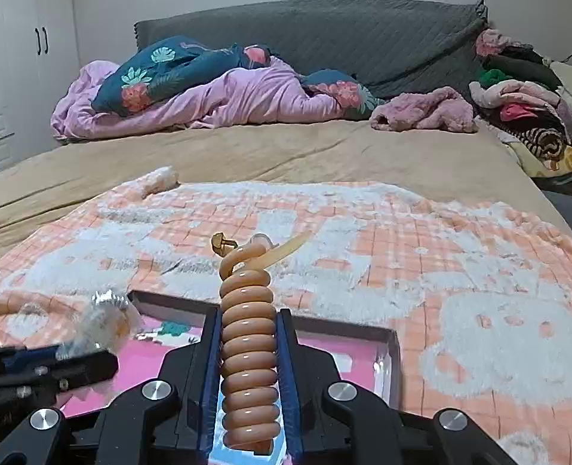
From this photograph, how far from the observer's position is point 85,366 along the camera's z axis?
16.2cm

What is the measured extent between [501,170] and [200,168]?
0.85 m

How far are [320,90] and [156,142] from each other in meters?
0.70

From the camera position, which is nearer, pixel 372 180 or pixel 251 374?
pixel 251 374

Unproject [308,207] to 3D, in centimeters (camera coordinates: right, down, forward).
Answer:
(4.3, -4.7, 69.6)

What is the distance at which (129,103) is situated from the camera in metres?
1.39

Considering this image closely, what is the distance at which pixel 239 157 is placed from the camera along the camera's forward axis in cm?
104.6

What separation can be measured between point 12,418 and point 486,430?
34.4 cm

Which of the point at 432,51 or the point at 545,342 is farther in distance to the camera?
the point at 432,51

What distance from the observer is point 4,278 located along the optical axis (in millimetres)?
485

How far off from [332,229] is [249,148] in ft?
2.00

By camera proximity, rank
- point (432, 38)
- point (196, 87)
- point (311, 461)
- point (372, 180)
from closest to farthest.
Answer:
point (311, 461), point (372, 180), point (196, 87), point (432, 38)

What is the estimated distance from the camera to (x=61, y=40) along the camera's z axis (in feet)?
7.19

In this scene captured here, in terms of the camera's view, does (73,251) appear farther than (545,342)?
Yes

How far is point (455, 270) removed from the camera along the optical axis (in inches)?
19.45

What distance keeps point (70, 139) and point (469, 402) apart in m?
1.81

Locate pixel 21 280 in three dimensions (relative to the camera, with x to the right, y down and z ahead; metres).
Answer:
(-0.431, 0.080, 0.484)

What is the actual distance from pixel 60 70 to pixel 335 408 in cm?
307.6

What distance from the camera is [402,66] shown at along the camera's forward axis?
1.74 metres

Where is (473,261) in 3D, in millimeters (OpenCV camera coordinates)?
(290, 44, 511)

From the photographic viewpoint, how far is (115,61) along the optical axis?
235.0 centimetres

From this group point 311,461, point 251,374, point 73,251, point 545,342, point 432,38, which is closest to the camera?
point 311,461

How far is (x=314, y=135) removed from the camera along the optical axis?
4.154 feet
